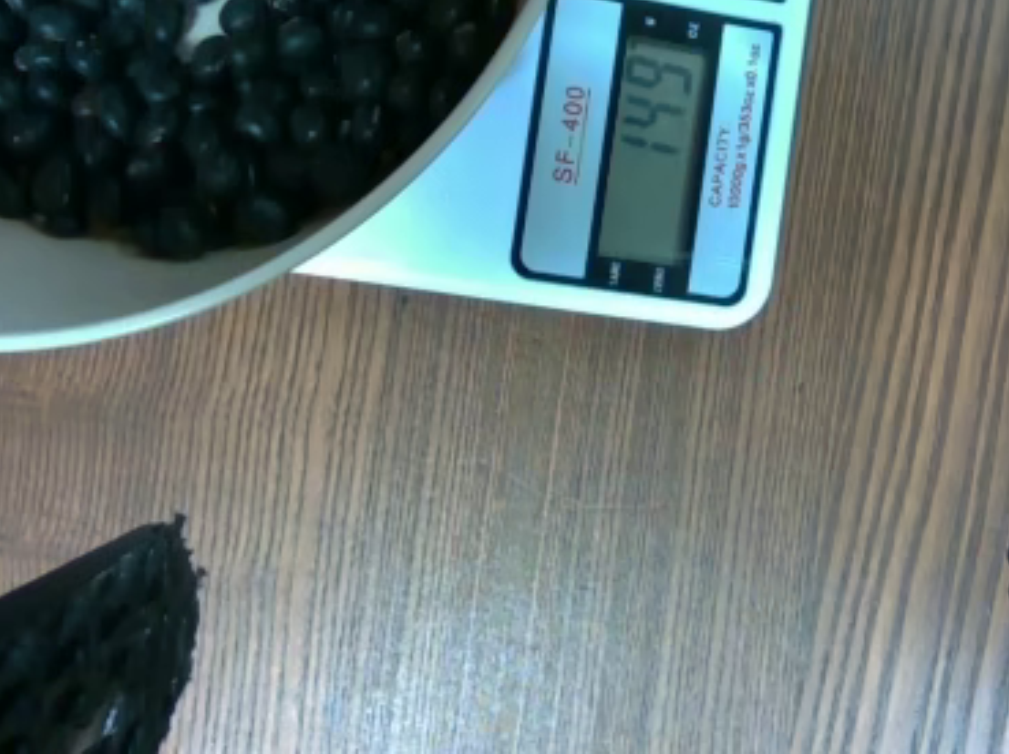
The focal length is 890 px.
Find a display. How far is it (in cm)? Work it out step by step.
Position in the image: (646, 208)
Edges: (643, 260), (663, 42)
Size in the image = sqrt((663 - 643)**2 + (260 - 42)**2) = 219 px
Actual size ~ 5.0 cm
Depth = focal length * actual size / size in the image = 890 * 5.0 / 219 = 20.3 cm
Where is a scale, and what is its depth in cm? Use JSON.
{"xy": [592, 206], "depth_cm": 20.3}
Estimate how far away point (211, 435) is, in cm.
21.7
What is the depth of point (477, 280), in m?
0.200
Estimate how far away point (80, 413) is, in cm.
21.6
